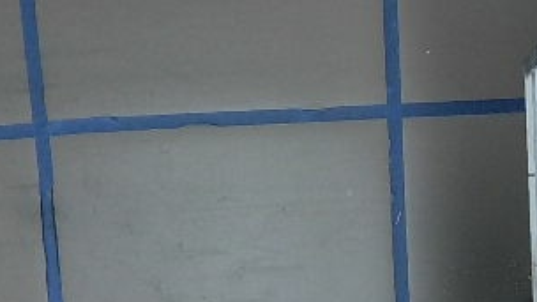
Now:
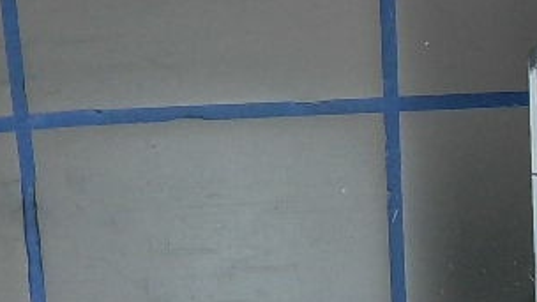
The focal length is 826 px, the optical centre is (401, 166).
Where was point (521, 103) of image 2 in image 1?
[519, 109]
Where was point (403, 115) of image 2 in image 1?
[406, 121]
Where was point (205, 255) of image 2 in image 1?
[216, 256]
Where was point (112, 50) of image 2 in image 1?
[127, 60]
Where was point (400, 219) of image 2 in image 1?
[403, 222]
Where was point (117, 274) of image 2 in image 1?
[131, 275]
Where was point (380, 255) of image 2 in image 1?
[384, 256]
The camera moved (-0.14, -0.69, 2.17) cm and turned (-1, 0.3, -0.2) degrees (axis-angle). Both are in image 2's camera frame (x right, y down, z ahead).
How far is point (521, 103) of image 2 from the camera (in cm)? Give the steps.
Match in image 1: (519, 109)
Lens distortion: small
With the camera's turn undone = (519, 109) rotated by (1, -0.3, 0.2) degrees = (515, 95)
Shift in y = 95 − 103 = -8 px, too small to triangulate
Estimated depth ≈ 53.3 cm
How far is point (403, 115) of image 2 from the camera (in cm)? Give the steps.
Match in image 1: (406, 121)
Lens distortion: small
With the camera's turn undone = (406, 121) rotated by (1, -0.3, 0.2) degrees = (402, 107)
Shift in y = 107 − 115 = -8 px, too small to triangulate
Estimated depth ≈ 53.4 cm
